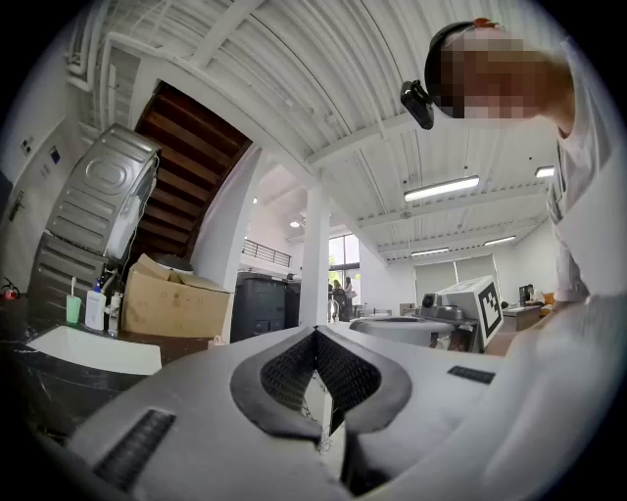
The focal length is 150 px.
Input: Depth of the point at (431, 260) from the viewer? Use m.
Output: approximately 4.896 m
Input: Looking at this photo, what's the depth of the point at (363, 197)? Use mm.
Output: approximately 2755 mm
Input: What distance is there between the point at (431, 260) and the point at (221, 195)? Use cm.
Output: approximately 685.5 cm
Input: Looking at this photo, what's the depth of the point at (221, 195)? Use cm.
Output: approximately 218.9 cm
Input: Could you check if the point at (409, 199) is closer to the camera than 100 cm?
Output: no
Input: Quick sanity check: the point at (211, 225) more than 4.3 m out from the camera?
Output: no
